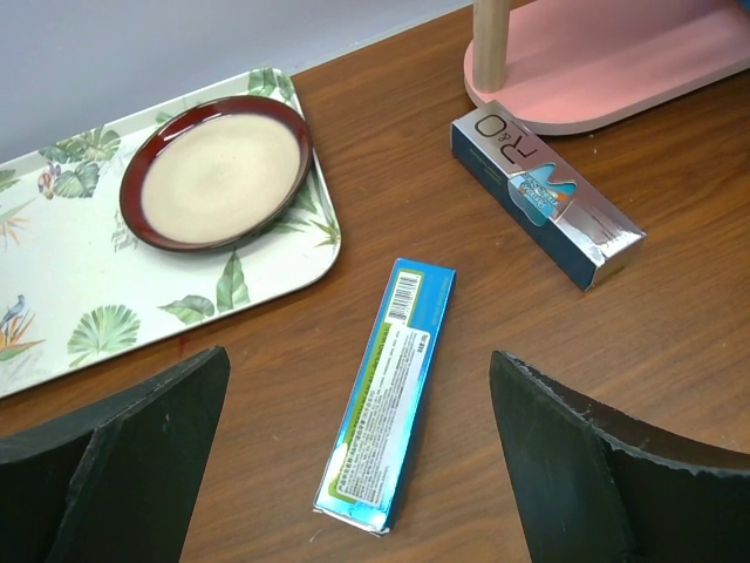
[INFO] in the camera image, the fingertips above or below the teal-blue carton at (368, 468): above
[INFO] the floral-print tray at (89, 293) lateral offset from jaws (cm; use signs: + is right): -27.6
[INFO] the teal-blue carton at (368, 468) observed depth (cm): 29.3
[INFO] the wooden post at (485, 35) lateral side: right
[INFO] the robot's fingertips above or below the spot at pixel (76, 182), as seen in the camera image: below
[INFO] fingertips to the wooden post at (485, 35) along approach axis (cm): 34.3
